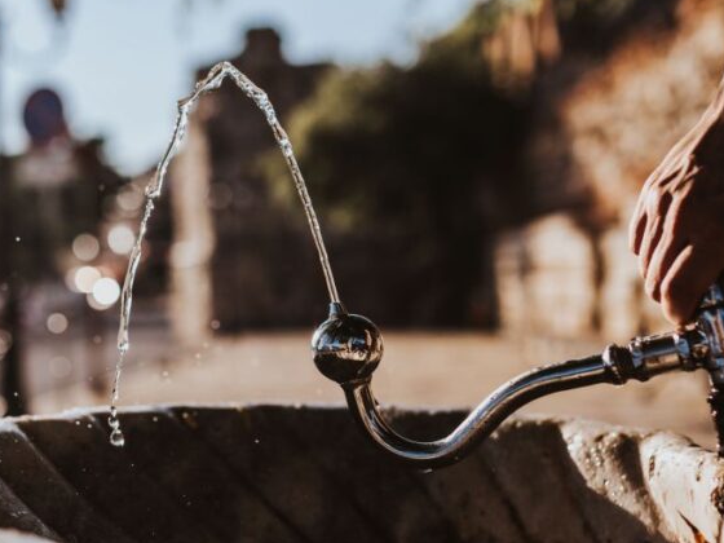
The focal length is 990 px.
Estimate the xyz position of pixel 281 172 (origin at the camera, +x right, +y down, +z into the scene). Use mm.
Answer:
(-1627, -1972, 19871)

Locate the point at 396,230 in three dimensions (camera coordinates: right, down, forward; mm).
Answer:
(748, -900, 22344)

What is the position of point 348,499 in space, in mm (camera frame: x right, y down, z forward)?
(-20, 331, 1422)

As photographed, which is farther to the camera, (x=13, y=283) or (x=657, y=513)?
(x=13, y=283)

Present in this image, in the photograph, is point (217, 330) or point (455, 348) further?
point (217, 330)

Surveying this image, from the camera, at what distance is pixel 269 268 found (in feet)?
80.8

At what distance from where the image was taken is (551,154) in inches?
616

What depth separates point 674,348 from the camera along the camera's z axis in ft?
3.46

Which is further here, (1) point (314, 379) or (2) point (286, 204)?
(2) point (286, 204)

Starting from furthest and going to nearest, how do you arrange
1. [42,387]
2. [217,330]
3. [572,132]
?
[217,330] → [572,132] → [42,387]

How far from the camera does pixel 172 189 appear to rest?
36.7 meters

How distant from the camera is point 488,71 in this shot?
18.9 meters

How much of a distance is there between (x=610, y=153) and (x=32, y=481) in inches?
497

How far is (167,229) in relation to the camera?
4783 cm

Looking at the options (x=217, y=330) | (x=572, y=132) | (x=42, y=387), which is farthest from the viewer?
(x=217, y=330)

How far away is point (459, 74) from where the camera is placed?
733 inches

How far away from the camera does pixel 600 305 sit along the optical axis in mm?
11239

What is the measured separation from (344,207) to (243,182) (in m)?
6.78

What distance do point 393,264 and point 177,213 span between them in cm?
1184

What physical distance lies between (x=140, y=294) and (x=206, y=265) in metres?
26.7

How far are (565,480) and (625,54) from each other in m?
12.1

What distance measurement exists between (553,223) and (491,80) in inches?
253

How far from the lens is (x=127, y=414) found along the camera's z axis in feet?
4.56
